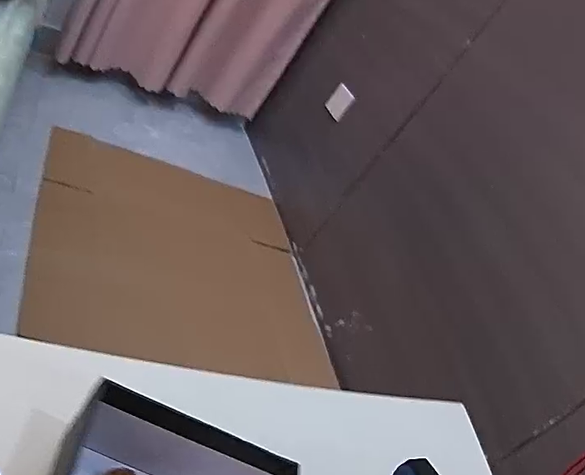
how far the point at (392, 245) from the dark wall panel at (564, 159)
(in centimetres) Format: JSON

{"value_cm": 43.2}

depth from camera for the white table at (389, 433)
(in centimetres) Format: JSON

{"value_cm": 37.9}

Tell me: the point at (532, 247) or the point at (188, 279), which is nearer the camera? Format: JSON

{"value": "point at (532, 247)"}

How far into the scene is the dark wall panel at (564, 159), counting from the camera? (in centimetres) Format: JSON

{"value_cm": 82.4}

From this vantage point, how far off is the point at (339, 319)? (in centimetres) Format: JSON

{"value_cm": 117.3}

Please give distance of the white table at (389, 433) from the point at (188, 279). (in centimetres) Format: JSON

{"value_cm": 75.4}

